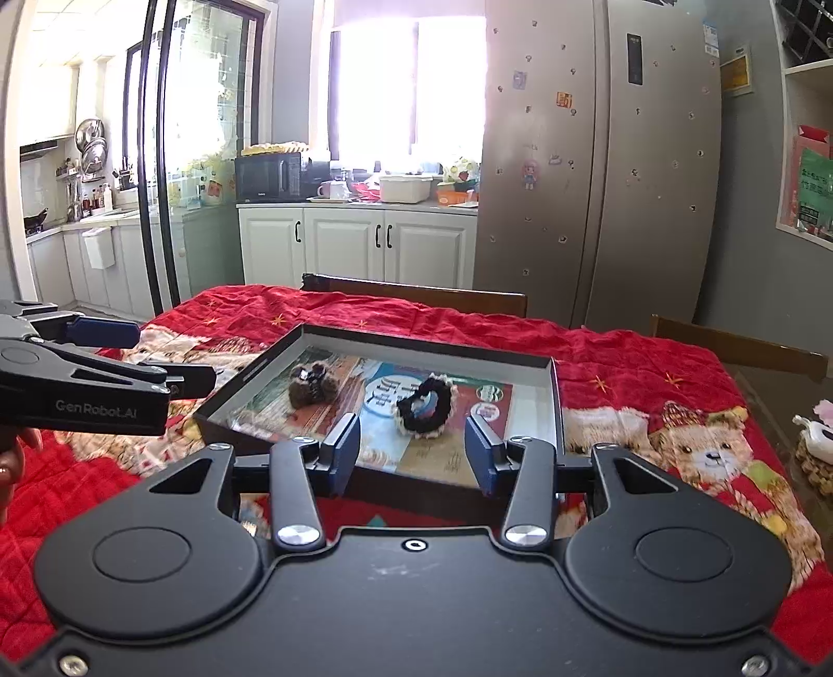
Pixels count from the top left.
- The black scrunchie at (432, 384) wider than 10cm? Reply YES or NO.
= NO
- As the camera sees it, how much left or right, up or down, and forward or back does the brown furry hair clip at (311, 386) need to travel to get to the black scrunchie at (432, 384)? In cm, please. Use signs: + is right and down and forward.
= [+12, +0, +0]
